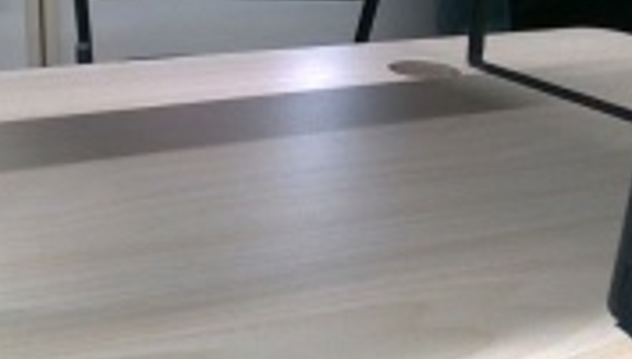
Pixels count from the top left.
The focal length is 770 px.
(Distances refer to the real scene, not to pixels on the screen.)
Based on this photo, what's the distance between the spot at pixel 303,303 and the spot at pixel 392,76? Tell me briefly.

The distance is about 358 mm.

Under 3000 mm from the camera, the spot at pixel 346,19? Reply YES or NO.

YES

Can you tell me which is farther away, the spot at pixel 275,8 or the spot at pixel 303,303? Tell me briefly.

The spot at pixel 275,8 sits farther back.

